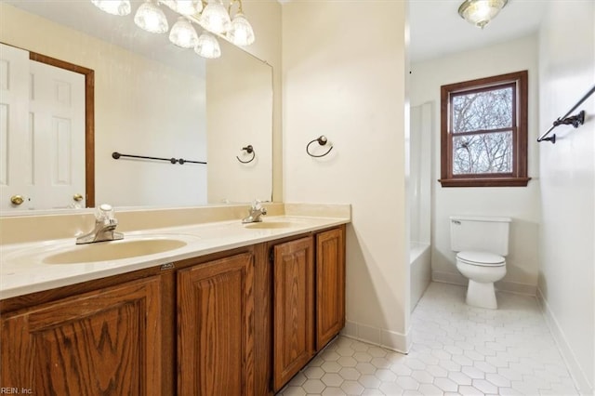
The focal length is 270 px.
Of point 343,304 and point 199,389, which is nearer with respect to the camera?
point 199,389

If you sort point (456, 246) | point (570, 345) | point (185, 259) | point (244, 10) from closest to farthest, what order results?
point (185, 259)
point (570, 345)
point (244, 10)
point (456, 246)

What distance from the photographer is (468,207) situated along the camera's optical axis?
111 inches

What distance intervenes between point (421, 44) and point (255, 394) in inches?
125

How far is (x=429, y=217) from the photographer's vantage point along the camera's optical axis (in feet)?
9.93

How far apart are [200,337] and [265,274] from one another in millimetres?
363

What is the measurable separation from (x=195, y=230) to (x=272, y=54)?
149 centimetres

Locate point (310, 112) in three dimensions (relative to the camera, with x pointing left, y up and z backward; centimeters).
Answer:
(-10, 64, -202)

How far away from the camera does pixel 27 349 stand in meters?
0.55

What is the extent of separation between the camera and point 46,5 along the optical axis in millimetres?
1039

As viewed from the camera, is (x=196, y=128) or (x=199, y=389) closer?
(x=199, y=389)

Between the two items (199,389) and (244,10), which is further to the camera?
(244,10)

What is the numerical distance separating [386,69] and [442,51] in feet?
5.36

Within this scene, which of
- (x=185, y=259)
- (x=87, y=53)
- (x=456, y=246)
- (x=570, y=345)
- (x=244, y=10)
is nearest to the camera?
(x=185, y=259)

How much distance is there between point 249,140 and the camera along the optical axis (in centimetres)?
196

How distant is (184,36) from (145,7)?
0.69 ft

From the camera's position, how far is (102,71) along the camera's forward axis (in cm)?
117

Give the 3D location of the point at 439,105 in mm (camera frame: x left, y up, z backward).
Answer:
(-1566, 1022, -2980)

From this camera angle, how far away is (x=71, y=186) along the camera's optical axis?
1088 millimetres

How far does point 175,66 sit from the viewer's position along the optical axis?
4.77 ft

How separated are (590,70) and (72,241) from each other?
2329mm

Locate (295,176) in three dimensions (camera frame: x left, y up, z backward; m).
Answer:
(0.02, 0.17, -2.10)

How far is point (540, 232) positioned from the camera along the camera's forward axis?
8.02ft
